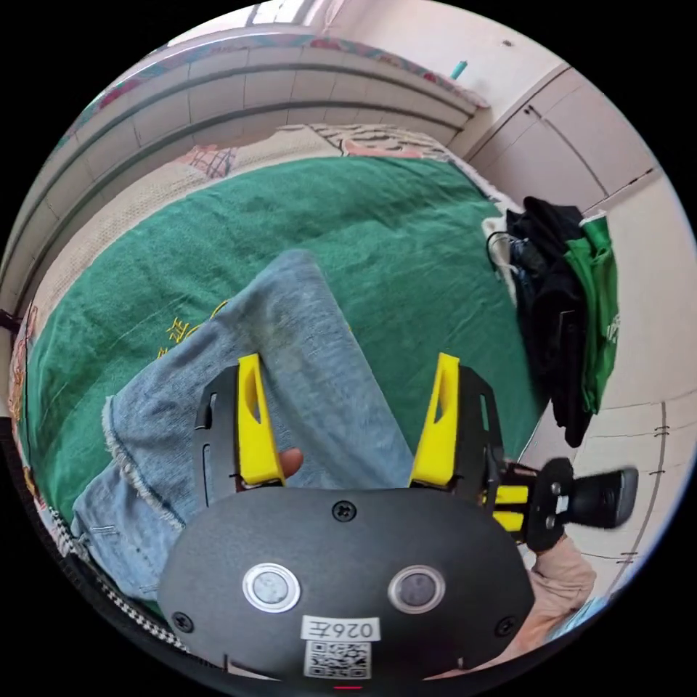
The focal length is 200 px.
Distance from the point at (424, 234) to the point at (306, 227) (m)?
0.230 m.
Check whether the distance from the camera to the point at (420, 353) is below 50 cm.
Yes.
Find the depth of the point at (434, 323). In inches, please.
12.4 in.
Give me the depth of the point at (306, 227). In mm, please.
277 mm.
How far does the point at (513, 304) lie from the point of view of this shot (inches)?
15.9 in.
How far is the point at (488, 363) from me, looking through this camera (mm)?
340 mm.
